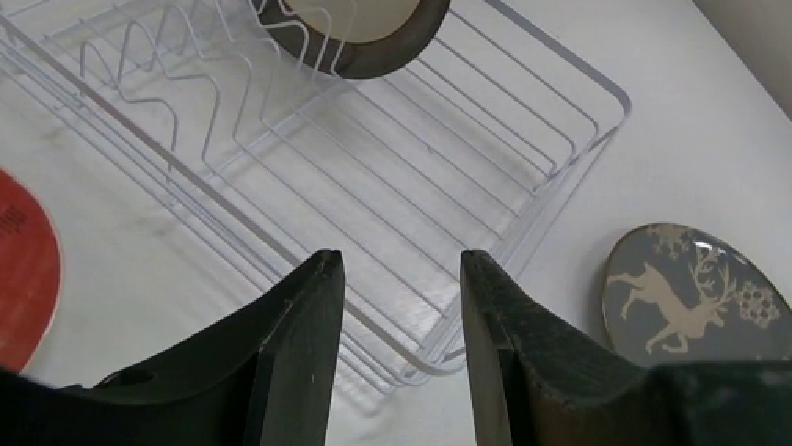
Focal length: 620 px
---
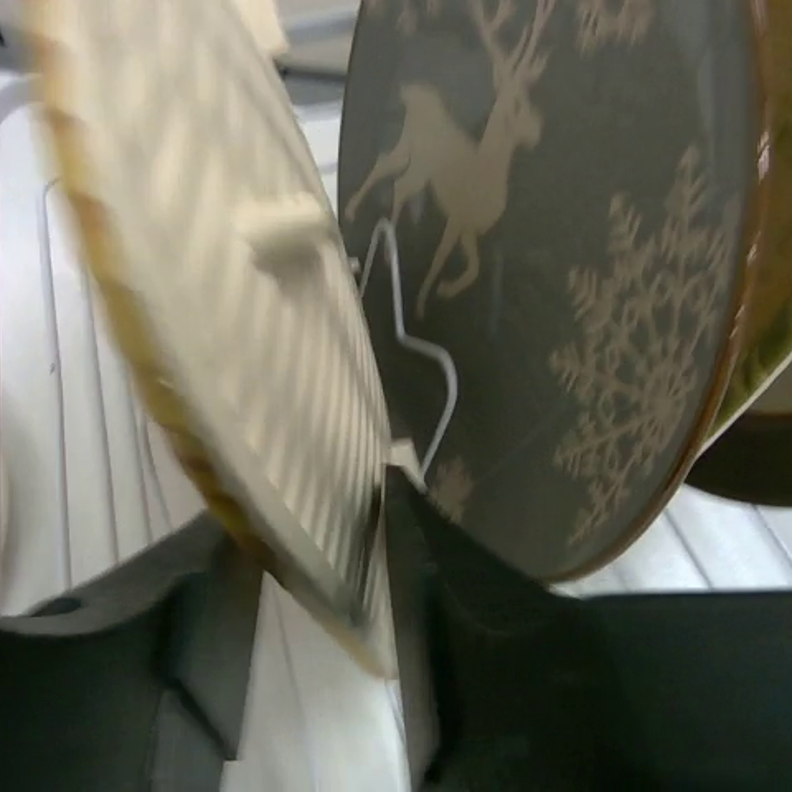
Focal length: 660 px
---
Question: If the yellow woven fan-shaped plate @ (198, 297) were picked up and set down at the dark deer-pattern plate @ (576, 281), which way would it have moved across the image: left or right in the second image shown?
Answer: right

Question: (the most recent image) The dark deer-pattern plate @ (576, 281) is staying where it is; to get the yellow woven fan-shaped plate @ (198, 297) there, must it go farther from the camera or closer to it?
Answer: farther

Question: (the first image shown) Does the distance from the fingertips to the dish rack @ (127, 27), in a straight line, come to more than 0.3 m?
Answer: yes

